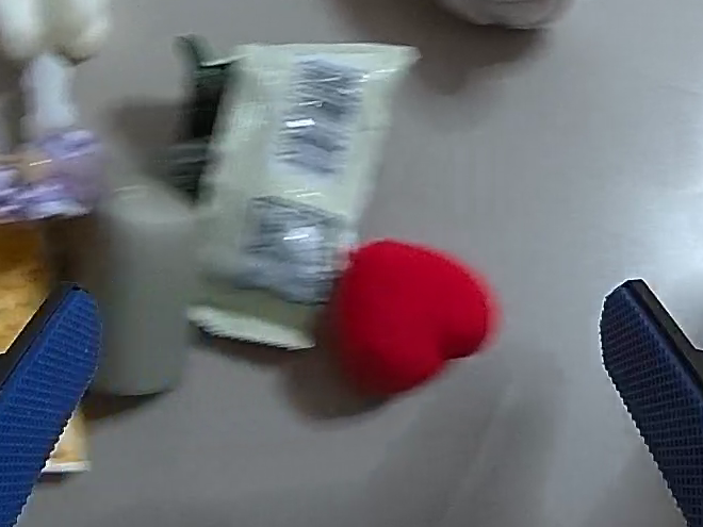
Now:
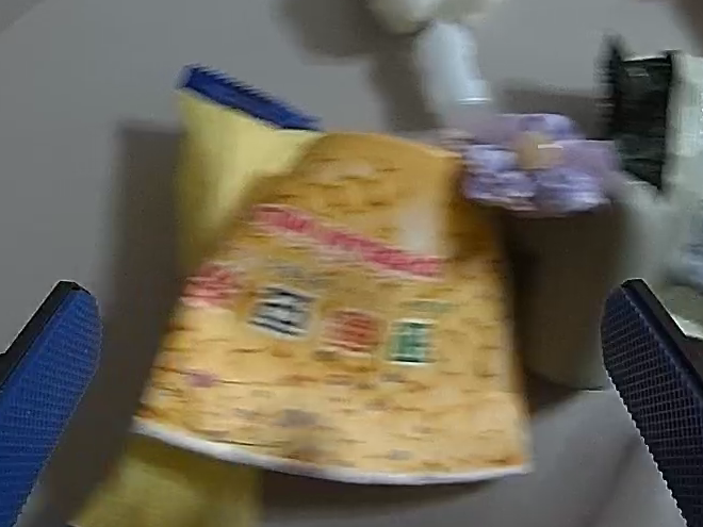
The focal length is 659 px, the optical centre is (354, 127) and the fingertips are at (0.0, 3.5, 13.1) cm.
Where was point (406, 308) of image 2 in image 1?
out of view
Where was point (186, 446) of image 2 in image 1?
out of view
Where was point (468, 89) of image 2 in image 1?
[59, 114]
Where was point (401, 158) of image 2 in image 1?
out of view
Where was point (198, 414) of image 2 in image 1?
out of view
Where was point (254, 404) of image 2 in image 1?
out of view
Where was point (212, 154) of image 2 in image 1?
out of view
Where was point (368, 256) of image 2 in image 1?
out of view
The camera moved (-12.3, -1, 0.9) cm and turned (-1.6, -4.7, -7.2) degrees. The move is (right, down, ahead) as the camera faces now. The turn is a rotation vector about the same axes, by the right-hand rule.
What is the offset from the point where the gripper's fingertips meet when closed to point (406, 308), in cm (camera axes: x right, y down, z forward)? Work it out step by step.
Same point in image 1: out of view, so can't triangulate
Depth: about 15.9 cm
Right of the camera = (x - centre x) * depth / focal length = (406 - 354) * 15.9 / 659 = 1.3 cm
Down from the camera = (y - centre y) * depth / focal length = (308 - 127) * 15.9 / 659 = 4.4 cm
From the fingertips = (right, down, depth) - fingertips = (1.3, 4.4, 15.9) - (0.0, 3.5, 13.1) = (1.3, 0.9, 2.8) cm
Between the fingers? no
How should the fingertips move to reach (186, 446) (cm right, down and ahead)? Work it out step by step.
Same point in image 1: out of view, so can't triangulate
Depth: about 12.6 cm
Right of the camera: about -3.6 cm
Down from the camera: about 6.8 cm
From the fingertips = (right, down, depth) - fingertips = (-3.6, 6.8, 12.6) - (0.0, 3.5, 13.1) = (-3.6, 3.3, -0.5) cm
Between the fingers? no
